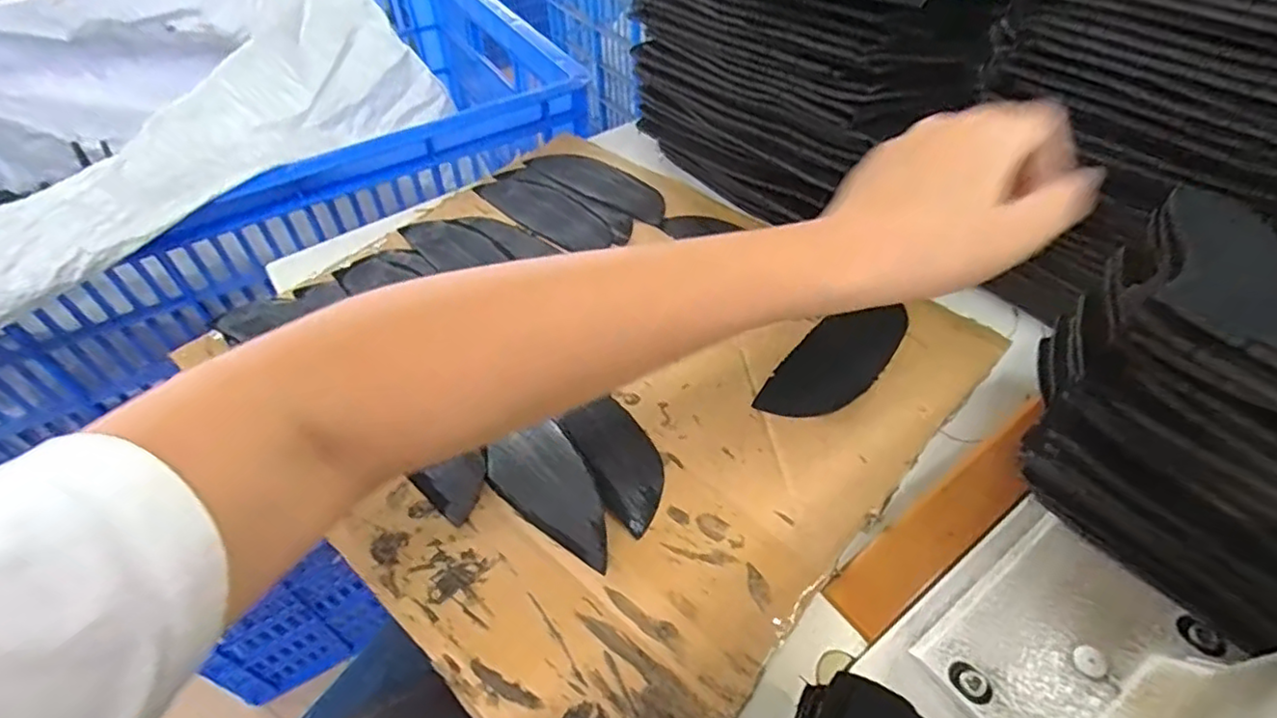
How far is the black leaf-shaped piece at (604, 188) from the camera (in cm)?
53.6
